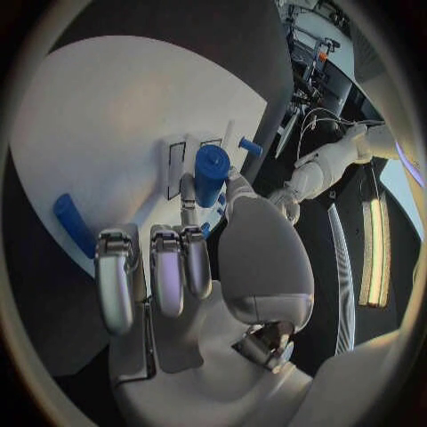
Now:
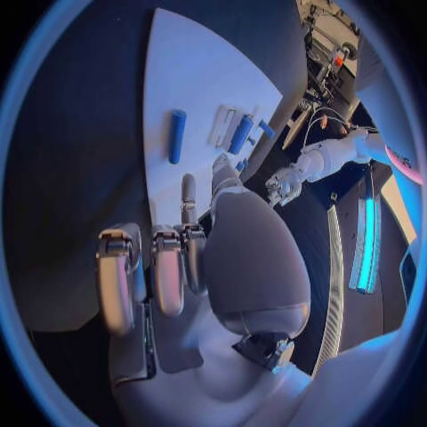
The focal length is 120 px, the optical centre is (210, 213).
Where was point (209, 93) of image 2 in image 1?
[128, 135]
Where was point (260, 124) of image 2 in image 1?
[241, 145]
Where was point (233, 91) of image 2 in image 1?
[178, 113]
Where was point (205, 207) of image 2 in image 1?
hidden
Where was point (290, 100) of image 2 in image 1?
[276, 108]
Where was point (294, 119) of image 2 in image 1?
[283, 126]
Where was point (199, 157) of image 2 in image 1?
[151, 217]
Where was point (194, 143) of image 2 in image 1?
[133, 207]
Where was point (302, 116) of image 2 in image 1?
[291, 121]
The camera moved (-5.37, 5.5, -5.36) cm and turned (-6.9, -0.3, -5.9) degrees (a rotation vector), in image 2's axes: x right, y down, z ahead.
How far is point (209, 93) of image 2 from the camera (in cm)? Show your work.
In image 1: (128, 135)
Lens distortion: too large to triangulate
Depth ≈ 11.7 cm
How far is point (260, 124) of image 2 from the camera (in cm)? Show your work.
In image 1: (241, 145)
Lens distortion: too large to triangulate
Depth ≈ 25.6 cm
